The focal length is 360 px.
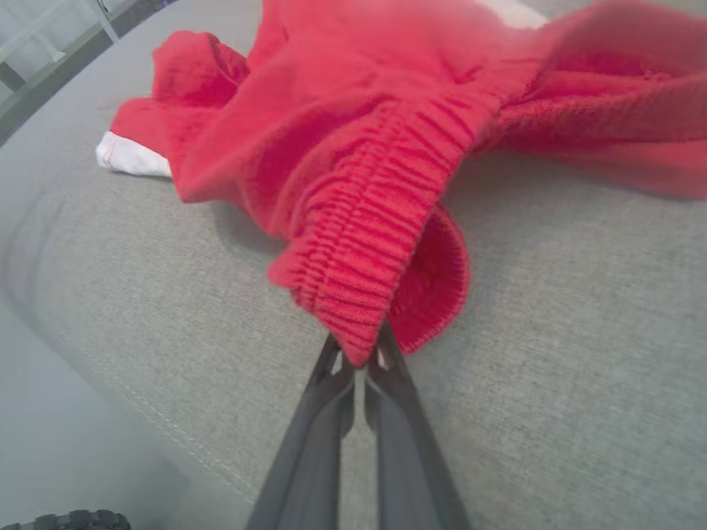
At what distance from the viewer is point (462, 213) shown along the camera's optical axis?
0.157 meters

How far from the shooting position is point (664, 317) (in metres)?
0.109

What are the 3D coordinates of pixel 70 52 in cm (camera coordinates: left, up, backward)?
(158.6, 119.2, -207.9)

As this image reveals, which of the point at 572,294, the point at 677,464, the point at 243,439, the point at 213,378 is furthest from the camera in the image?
the point at 213,378

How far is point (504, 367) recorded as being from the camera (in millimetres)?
122

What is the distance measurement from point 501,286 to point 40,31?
2797mm

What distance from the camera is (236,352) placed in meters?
0.179

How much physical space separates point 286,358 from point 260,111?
0.344 ft

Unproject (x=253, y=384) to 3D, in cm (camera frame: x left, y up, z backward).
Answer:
(4.7, -5.7, -16.7)

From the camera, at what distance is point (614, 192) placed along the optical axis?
13.4cm

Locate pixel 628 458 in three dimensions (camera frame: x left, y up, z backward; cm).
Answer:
(-7.9, -5.5, -9.7)

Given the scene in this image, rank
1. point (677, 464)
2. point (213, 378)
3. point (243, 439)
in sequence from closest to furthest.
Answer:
point (677, 464) < point (243, 439) < point (213, 378)

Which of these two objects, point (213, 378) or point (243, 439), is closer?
point (243, 439)

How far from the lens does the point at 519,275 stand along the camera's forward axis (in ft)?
0.442

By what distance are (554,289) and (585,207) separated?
0.036 m

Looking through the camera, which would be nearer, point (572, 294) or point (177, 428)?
point (572, 294)

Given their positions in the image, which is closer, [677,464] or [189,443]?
[677,464]

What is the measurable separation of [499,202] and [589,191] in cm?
3.2

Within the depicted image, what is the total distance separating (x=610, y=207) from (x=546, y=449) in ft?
0.296

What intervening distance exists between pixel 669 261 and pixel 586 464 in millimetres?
72

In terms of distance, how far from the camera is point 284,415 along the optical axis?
15.2 centimetres

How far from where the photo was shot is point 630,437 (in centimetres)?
9.9

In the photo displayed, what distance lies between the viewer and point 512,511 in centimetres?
10.3
